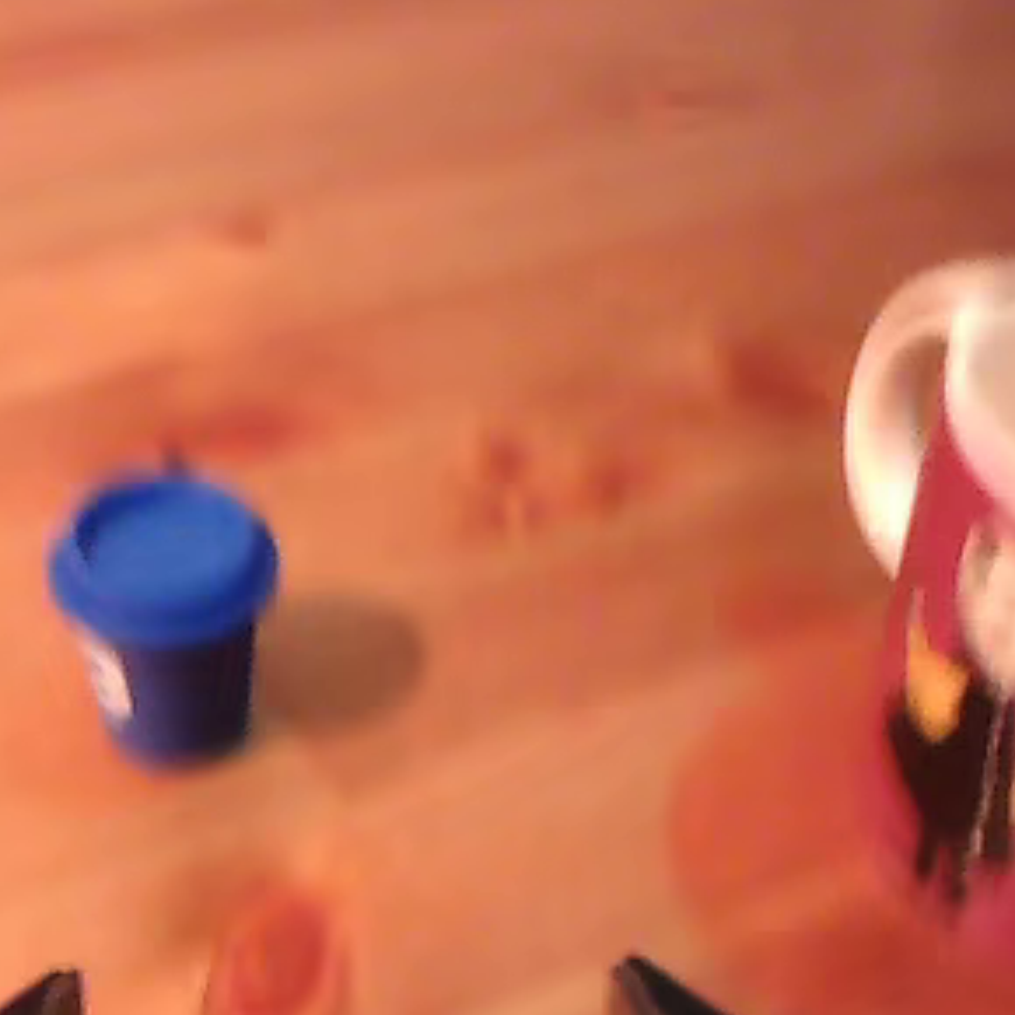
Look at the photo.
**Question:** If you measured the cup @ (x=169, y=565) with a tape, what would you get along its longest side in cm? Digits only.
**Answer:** 4.8

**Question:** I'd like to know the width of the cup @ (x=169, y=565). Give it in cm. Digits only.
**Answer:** 3.2

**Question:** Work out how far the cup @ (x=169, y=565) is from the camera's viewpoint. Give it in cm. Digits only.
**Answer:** 24.4

